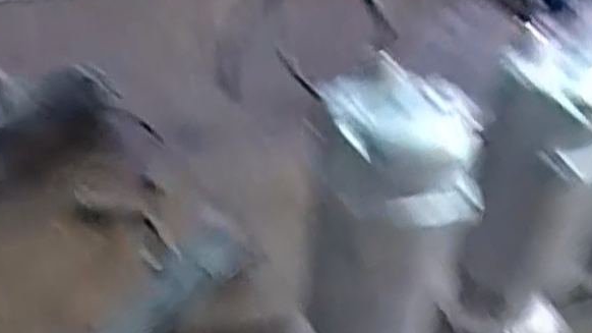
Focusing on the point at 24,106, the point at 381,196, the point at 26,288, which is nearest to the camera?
the point at 381,196

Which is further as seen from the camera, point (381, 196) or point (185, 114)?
point (185, 114)

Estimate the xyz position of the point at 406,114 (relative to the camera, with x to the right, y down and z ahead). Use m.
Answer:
(0.087, -0.041, 0.632)

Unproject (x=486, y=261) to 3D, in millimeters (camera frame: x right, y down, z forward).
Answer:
(191, 95, 798)

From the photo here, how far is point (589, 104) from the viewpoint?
0.713 metres

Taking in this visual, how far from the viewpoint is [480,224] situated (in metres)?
0.781

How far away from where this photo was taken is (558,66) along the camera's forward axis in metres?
0.731

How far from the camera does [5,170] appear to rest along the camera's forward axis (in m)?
0.984

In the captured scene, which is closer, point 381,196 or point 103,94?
point 381,196

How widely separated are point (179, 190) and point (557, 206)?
17.54 inches

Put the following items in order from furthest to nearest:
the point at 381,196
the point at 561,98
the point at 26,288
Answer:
1. the point at 26,288
2. the point at 561,98
3. the point at 381,196

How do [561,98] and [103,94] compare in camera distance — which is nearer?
[561,98]

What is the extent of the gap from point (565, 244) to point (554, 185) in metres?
0.068

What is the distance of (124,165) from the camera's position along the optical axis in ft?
3.294

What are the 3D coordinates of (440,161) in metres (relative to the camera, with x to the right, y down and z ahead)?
(0.114, -0.004, 0.628)

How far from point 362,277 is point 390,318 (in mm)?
70

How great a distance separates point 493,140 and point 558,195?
79 millimetres

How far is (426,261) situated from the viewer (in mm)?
717

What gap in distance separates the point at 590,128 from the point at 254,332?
37.7cm

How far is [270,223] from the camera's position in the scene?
1001 mm

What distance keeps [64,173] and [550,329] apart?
597 millimetres

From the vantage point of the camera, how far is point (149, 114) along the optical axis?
1.228 m

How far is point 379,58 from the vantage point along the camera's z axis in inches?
26.07
